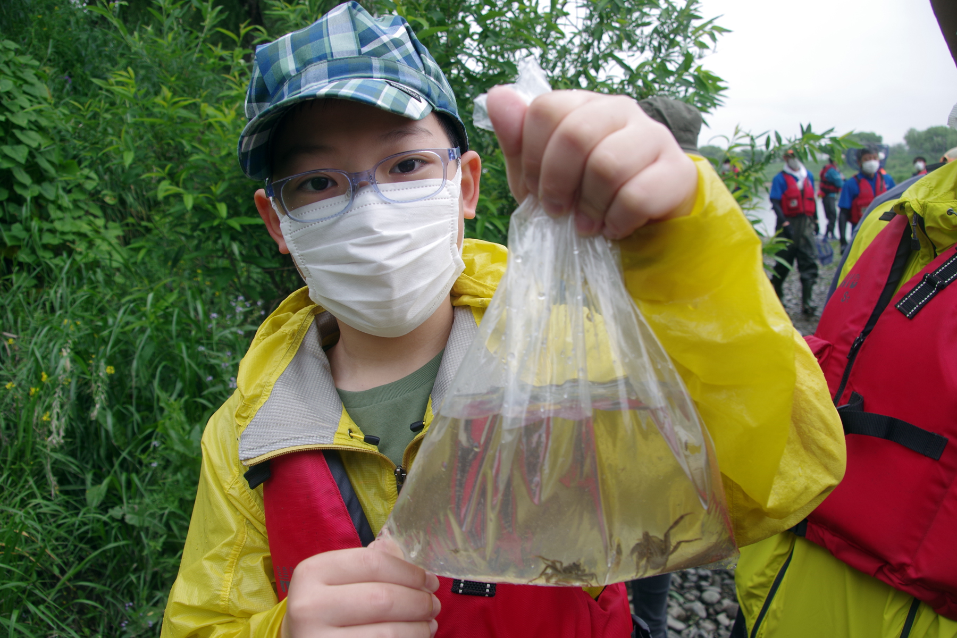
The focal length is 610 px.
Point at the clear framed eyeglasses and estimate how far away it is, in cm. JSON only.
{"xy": [379, 177], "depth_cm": 40.9}
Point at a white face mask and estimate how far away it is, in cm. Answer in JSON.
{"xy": [380, 257], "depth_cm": 40.5}
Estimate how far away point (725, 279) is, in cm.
26.0
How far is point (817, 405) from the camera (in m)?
0.300
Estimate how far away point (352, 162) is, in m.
0.405
